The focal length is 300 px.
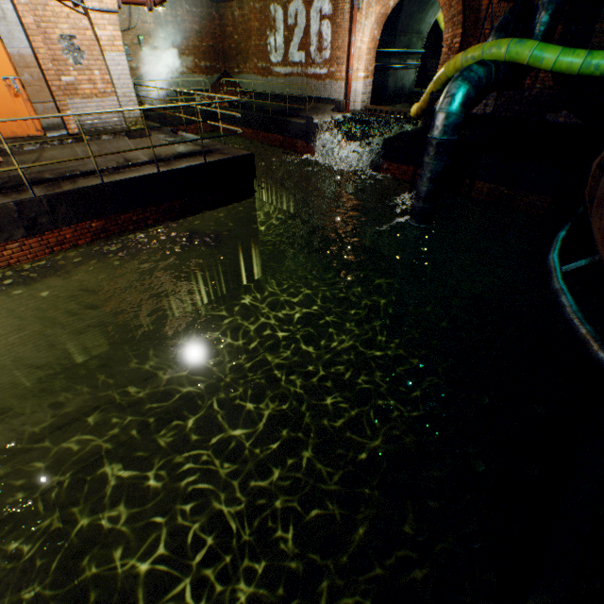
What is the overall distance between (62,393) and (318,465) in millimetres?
6744

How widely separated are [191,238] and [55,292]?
344 cm

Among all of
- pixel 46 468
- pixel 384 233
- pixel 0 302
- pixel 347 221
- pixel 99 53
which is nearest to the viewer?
pixel 0 302

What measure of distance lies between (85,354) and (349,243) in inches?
415

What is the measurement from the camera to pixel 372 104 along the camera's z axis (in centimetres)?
1442

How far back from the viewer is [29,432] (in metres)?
7.16

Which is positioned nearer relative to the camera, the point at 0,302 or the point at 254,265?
the point at 0,302

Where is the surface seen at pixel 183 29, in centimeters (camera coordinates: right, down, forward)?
(-634, -1457, 1616)

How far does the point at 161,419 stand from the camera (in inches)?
310

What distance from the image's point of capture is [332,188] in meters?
13.4

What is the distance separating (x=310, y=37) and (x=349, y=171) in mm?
6609

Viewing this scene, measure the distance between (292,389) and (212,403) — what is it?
2.21 metres

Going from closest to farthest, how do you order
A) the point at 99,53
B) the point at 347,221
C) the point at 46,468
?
the point at 46,468
the point at 99,53
the point at 347,221

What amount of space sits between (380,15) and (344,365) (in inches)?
508

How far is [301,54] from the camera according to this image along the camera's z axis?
14109 millimetres

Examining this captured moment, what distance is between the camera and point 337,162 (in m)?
12.5

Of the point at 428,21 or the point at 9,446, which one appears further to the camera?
the point at 428,21

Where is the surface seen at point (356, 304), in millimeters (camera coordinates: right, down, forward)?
(2079, 90, 11570)

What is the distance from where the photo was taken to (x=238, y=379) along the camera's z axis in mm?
8852

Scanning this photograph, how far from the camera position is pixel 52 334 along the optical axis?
24.2 feet

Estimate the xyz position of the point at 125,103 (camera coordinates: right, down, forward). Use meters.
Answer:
(-4.63, -5.19, 7.89)

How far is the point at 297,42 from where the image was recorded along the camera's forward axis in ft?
45.9

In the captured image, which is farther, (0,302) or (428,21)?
(428,21)
